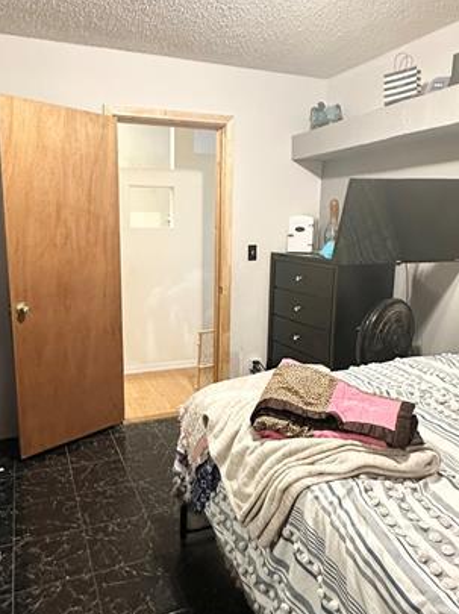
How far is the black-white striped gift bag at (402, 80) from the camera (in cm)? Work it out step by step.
Endpoints: (402, 53), (402, 102)
Physical span ≈ 26.6 cm
Apparent span = 102 − 53 = 49 px
Focal length ≈ 450 px
Distance from the camera = focal length × physical span / apparent span = 450 × 26.6 / 49 = 244.3 cm
